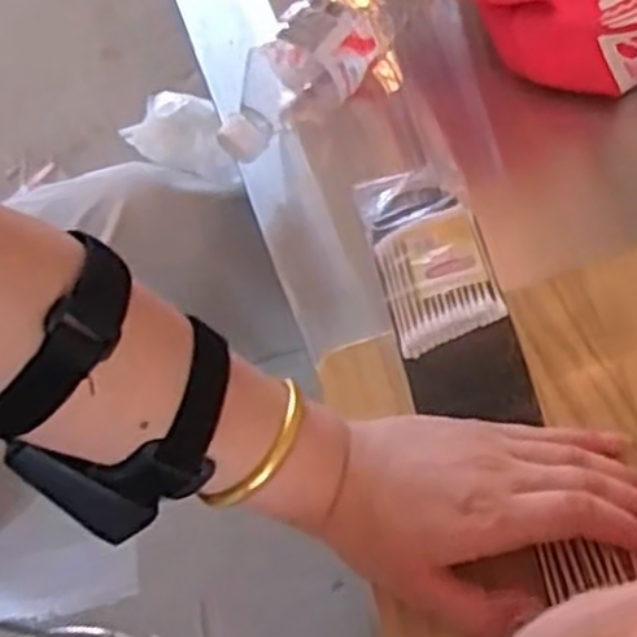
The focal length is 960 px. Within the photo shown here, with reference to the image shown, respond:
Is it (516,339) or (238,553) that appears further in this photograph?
(238,553)

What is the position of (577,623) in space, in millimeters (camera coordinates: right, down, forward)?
(101, 117, 376)

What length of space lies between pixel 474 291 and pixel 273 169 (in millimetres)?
189

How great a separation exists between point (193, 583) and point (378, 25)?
1.961 feet

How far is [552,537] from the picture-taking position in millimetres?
426

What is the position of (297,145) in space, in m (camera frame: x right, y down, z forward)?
(-0.014, -0.117, 0.644)

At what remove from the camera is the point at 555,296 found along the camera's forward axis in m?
0.52

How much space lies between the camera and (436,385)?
0.51 metres

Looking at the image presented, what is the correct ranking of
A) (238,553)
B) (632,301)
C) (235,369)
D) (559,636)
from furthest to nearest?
(238,553), (632,301), (235,369), (559,636)

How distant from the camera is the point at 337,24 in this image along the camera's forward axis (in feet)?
2.01

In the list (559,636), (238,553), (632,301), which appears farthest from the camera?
(238,553)

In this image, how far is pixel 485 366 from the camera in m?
0.51

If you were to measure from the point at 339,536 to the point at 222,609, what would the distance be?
1.868 ft

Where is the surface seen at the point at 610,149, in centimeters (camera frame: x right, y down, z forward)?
(19.4, -11.2, 61.4)

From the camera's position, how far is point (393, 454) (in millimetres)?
460

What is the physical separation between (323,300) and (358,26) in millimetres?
184

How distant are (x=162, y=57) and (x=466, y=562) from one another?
3.527 feet

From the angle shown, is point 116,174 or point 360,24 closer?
point 360,24

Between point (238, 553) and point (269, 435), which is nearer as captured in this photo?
point (269, 435)

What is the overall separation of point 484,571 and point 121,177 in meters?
0.39

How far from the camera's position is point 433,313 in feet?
1.72

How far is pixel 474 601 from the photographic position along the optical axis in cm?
44.5

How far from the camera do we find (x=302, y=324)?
65.2cm
